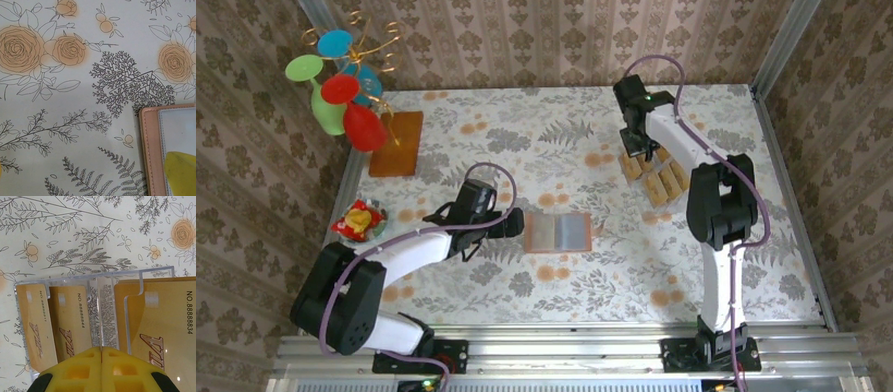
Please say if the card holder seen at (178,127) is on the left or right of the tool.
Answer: Right
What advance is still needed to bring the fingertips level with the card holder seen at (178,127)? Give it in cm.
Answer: 5 cm
